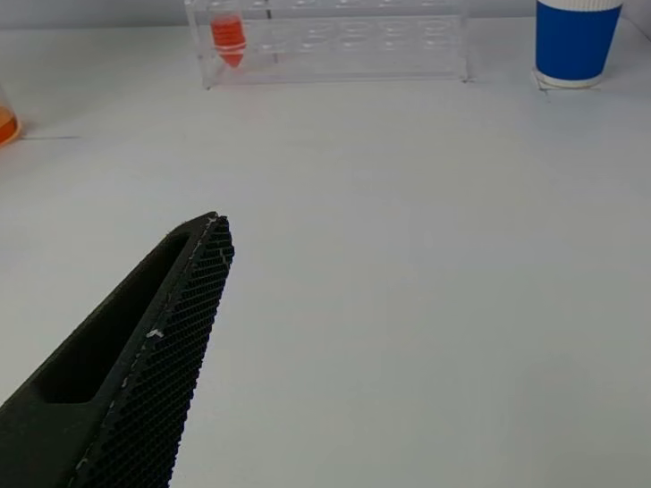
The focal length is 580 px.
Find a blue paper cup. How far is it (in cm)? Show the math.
Position in the image: (577, 4)
Opposite edges: (537, 21), (616, 23)
Apparent size = sqrt((616 - 537)^2 + (23 - 21)^2) = 79 px
Physical size ≈ 6.3 cm
Distance from the camera = focal length * physical size / apparent size = 580 * 6.3 / 79 = 46.3 cm
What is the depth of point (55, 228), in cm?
36.3
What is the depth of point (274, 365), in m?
0.274
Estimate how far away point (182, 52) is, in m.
0.591
